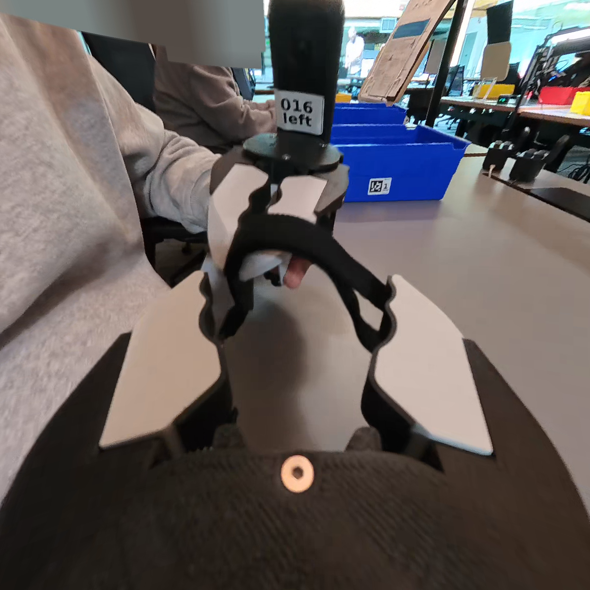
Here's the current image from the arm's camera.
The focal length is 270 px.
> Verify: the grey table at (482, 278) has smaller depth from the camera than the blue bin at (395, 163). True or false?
true
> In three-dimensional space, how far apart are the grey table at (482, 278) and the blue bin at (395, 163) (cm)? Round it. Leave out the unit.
26
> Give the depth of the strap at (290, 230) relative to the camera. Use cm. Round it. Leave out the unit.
11
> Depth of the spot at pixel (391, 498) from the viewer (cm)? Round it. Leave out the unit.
5
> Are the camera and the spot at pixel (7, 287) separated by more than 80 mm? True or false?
true
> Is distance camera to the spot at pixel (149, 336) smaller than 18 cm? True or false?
true
